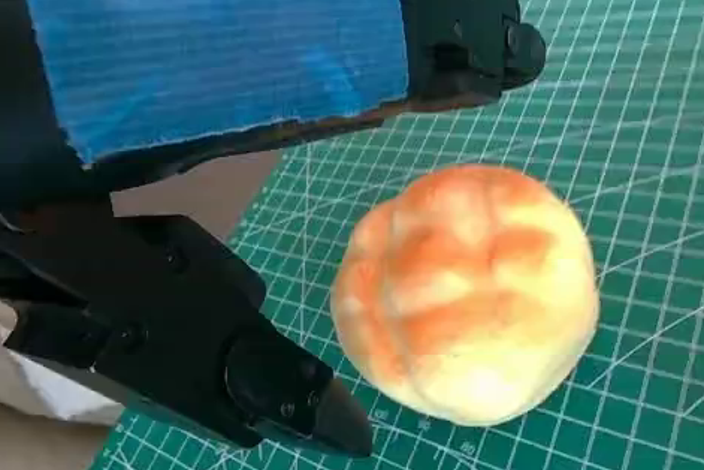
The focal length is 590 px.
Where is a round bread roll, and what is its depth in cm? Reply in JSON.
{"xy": [465, 289], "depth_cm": 14.6}
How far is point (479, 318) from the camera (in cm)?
14.3
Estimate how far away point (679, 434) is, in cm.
14.9
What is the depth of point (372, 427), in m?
0.19
